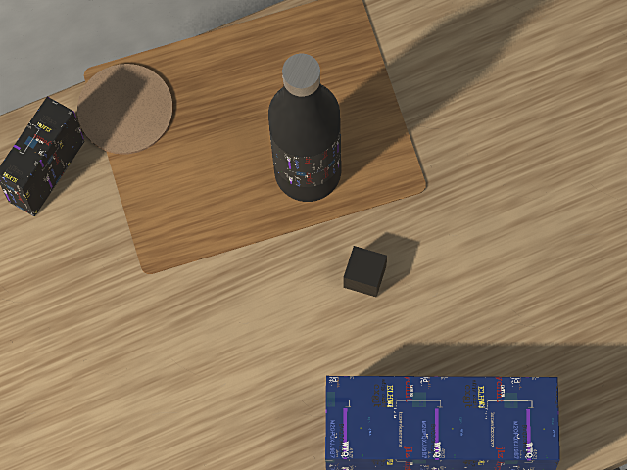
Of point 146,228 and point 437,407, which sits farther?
point 146,228

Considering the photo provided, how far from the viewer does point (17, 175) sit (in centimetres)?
183.2

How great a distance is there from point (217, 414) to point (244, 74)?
1.037 ft

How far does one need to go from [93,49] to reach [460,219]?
0.934 metres

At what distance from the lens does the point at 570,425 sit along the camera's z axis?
183.2cm

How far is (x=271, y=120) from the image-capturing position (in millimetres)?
1768

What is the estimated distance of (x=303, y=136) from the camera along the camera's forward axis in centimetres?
175.5

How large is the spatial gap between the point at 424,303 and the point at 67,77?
1.005 metres

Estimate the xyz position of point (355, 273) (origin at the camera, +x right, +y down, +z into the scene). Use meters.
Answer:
(0.036, 0.033, 1.846)

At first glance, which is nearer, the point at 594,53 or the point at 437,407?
the point at 437,407

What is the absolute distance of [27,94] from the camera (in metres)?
2.742

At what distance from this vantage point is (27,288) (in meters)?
1.880

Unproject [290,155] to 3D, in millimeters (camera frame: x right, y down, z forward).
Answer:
(-19, -67, 1790)

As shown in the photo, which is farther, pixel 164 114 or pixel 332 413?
pixel 164 114

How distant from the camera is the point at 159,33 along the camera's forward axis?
274.0 centimetres

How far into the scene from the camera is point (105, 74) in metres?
1.935

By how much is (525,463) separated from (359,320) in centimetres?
20.3
